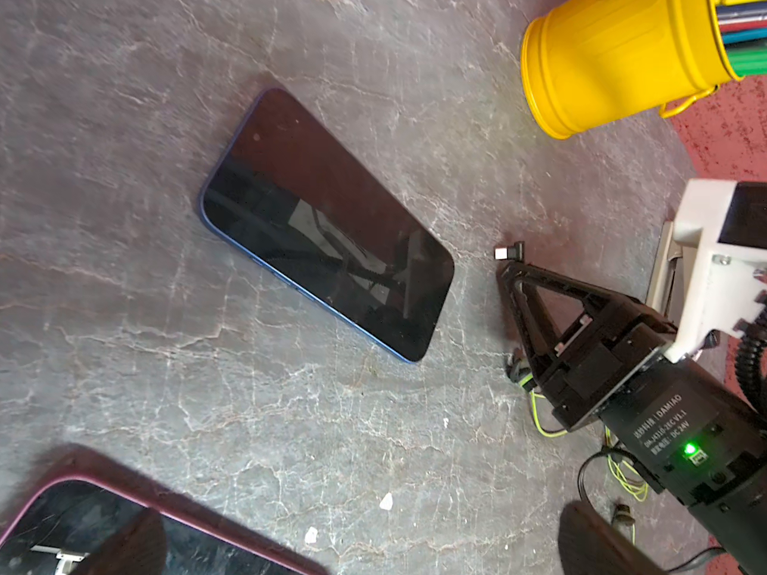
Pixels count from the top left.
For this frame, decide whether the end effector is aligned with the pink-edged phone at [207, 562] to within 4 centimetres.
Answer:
Nope.
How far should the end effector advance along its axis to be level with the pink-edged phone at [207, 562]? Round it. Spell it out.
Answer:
Four centimetres.
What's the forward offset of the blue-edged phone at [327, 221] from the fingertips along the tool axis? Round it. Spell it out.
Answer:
Thirteen centimetres.
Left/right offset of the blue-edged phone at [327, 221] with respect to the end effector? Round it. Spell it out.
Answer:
Two centimetres left.
